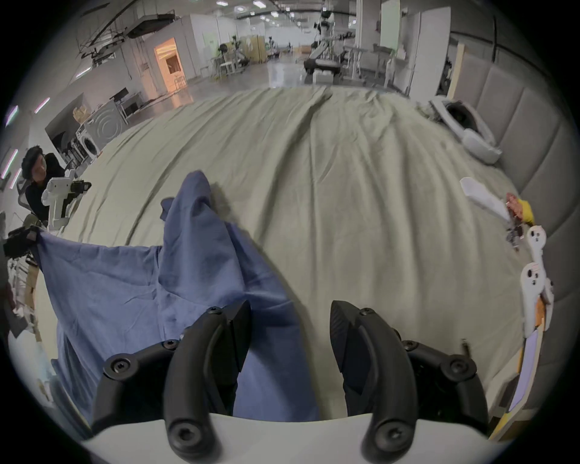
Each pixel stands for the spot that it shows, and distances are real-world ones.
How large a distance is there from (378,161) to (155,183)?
360 mm

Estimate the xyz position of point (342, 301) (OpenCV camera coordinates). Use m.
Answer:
(0.044, 0.058, 0.133)

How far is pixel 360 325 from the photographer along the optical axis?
89mm

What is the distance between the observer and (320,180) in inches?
7.87

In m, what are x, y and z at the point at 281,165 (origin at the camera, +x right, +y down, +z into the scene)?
(-0.012, -0.090, 0.219)

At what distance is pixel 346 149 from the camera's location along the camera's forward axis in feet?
0.761

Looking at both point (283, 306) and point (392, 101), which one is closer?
point (283, 306)

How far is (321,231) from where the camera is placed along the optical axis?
16.6cm

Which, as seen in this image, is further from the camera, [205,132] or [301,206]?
[205,132]

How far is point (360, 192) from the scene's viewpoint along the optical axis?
0.617ft

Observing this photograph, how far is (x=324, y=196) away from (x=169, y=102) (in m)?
5.270

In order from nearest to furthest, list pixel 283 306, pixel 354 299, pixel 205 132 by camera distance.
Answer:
1. pixel 354 299
2. pixel 283 306
3. pixel 205 132

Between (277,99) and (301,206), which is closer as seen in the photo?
(301,206)

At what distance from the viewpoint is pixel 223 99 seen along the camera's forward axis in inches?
17.23

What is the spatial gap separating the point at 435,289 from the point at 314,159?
216 millimetres

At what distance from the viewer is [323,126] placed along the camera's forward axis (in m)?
0.271

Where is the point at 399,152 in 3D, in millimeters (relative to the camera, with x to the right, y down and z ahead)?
(181, -132, 227)

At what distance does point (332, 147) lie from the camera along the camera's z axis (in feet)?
0.772

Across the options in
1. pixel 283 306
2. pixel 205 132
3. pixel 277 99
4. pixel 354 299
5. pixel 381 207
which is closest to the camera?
pixel 354 299

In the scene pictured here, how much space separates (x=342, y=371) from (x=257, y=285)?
0.113 meters

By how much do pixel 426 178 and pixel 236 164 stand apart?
28.5 cm

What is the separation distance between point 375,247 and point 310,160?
14.2cm

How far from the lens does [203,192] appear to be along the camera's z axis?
22.3cm
